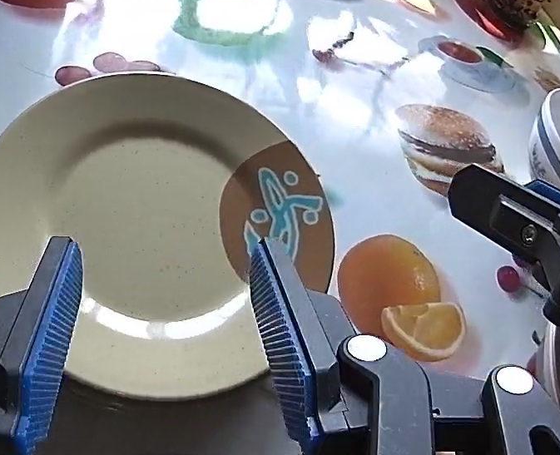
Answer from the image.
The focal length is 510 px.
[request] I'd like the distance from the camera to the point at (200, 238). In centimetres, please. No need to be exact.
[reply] 21 centimetres
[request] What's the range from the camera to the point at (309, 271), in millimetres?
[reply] 215 millimetres
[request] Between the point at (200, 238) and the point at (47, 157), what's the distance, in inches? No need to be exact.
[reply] 3 inches
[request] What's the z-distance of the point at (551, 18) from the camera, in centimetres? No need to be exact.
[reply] 63 centimetres
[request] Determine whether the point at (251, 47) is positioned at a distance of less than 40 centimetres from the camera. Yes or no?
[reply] yes
